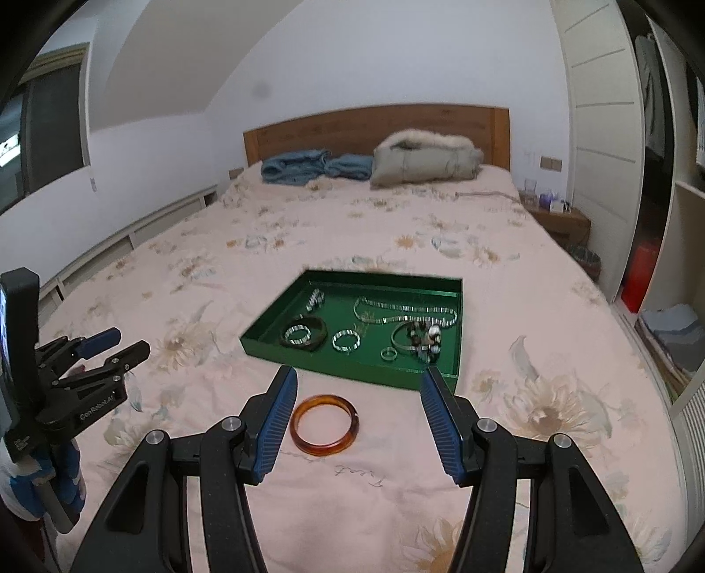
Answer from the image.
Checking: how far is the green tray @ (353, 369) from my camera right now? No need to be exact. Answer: 13 inches
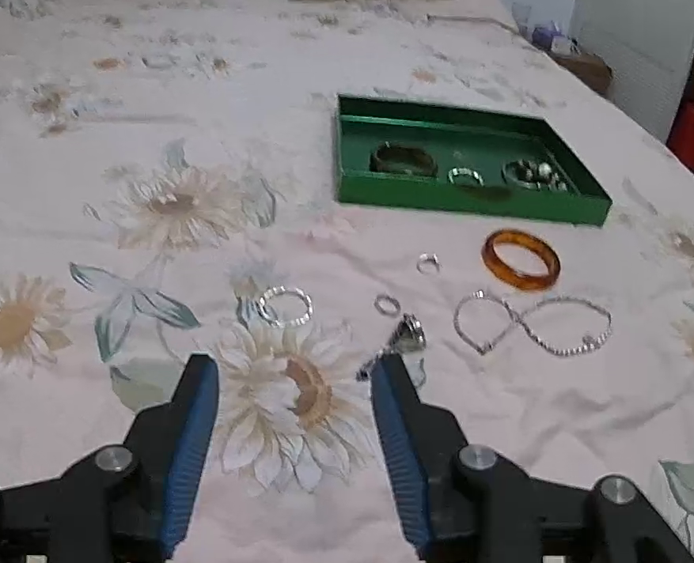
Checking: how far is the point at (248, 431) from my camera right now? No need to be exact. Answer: 11 inches
